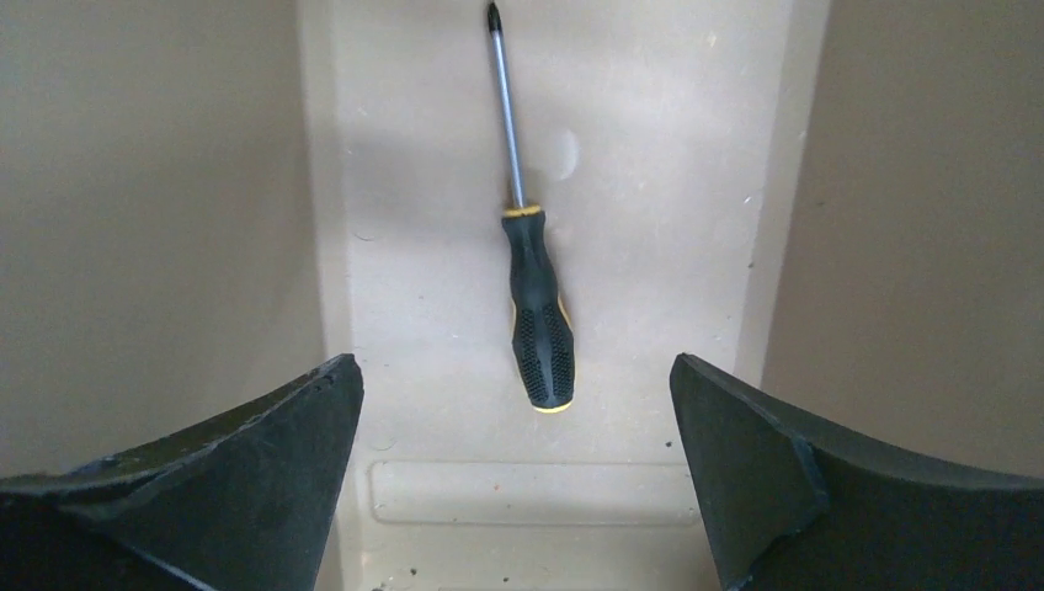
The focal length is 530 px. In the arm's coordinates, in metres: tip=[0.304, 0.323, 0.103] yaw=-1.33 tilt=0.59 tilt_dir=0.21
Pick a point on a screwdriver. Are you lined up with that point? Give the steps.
Screwdriver: at (542, 333)
Spot straight below the gripper: (517, 299)
Error right in the image ≈ 0.010 m
Error up in the image ≈ -0.012 m
Image right, in the arm's axes = (cos(yaw), sin(yaw)) = (cos(-1.33), sin(-1.33)) = (0.238, -0.971)
Image up, in the arm's axes = (-sin(yaw), cos(yaw)) = (0.971, 0.238)
Move = error right × image right + error up × image up = 0.010 × (0.238, -0.971) + (-0.012) × (0.971, 0.238) = (-0.009, -0.013) m
New position = tip + move = (0.304, 0.323) + (-0.009, -0.013) = (0.295, 0.310) m
Distance to move = √((-0.009)² + (-0.013)²) = 0.016 m
Lined up (within 0.02 m)? 0.016 < 0.02, so yes
